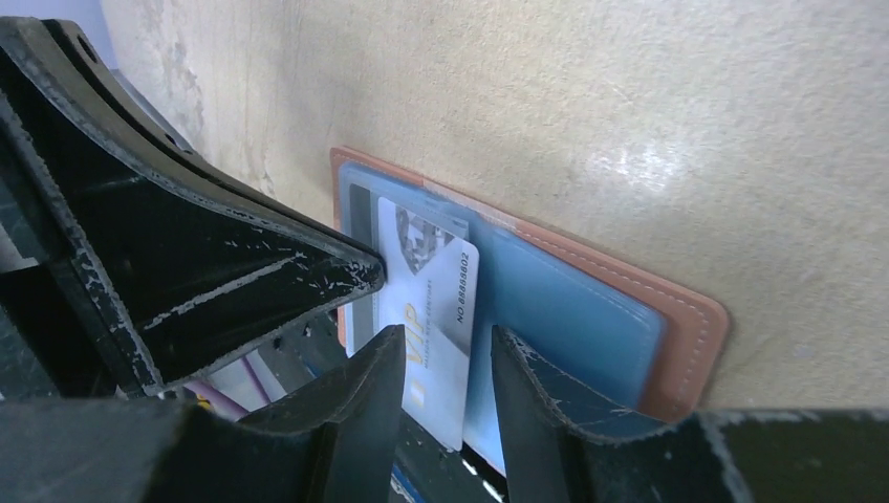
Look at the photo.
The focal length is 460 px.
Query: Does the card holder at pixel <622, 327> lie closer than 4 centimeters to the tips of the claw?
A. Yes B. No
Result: B
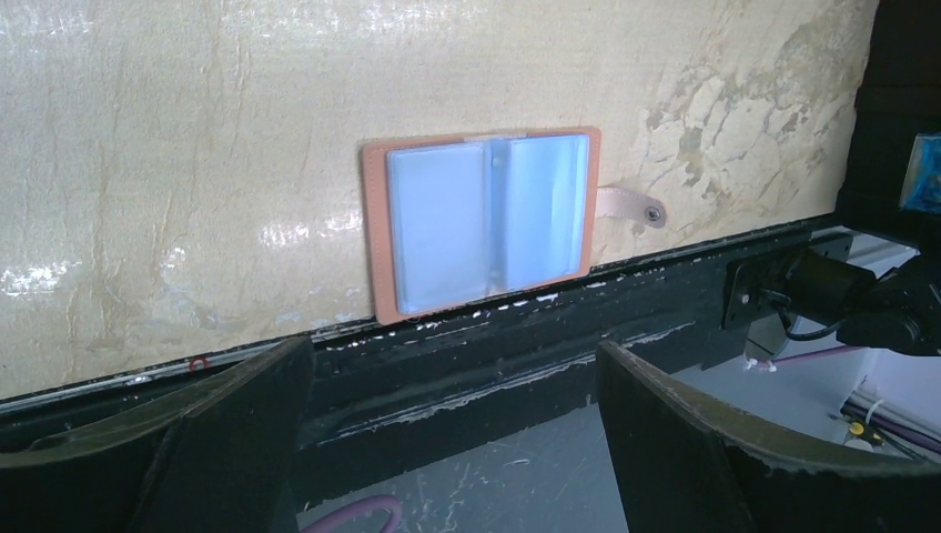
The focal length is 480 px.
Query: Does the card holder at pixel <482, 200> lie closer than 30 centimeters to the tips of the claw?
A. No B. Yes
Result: B
